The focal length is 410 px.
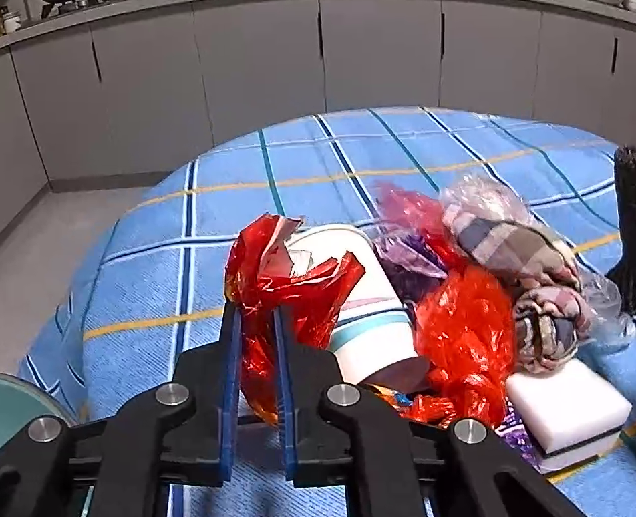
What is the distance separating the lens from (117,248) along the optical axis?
1.042 ft

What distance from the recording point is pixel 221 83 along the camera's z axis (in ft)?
4.396

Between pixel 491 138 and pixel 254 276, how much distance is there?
0.441 m

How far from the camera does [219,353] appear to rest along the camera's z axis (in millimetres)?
96

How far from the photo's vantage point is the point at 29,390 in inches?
8.48

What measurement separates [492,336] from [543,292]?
4.1cm

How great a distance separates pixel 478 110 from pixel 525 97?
0.219 meters

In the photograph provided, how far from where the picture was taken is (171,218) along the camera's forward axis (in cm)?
33.9

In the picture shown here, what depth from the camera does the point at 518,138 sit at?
460mm

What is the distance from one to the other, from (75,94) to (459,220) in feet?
5.300

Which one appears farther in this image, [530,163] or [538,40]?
[538,40]

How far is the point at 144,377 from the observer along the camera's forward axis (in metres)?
0.215

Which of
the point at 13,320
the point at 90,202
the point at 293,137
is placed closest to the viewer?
the point at 293,137

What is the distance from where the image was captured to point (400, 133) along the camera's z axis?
1.575 ft

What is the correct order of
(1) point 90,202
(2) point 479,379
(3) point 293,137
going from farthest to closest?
(1) point 90,202 > (3) point 293,137 > (2) point 479,379

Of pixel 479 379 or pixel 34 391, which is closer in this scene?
pixel 479 379

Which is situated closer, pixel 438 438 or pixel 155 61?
pixel 438 438

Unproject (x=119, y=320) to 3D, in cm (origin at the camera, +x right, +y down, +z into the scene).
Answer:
(-13.0, 4.4, 25.1)

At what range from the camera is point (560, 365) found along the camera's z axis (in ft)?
0.613

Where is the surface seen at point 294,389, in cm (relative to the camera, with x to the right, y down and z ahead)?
(-0.4, 2.8, 8.6)

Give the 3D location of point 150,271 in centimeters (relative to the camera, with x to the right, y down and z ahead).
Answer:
(-12.3, 1.1, 28.8)

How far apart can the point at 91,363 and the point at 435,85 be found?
144.4 cm

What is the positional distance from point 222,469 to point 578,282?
0.205m
